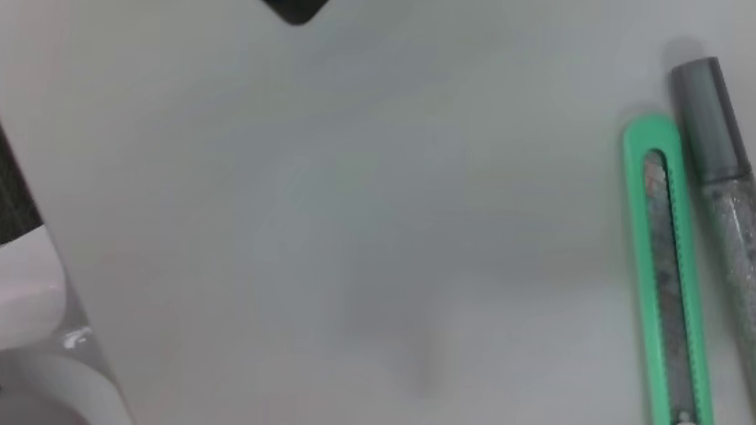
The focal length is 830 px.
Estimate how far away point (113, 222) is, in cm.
24.2
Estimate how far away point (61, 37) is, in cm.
24.8
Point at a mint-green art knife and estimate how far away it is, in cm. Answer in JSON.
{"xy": [653, 148], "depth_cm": 22.6}
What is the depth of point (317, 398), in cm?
23.2
